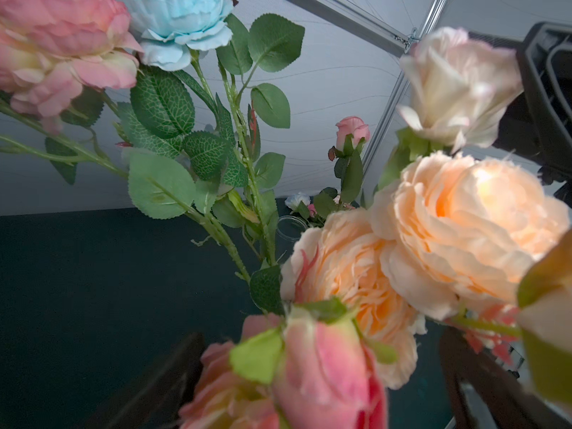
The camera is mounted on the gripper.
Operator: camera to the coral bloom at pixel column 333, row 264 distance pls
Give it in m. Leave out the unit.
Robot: 0.108
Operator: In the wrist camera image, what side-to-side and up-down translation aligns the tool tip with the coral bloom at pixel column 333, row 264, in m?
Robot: 0.005 right, then 0.018 up
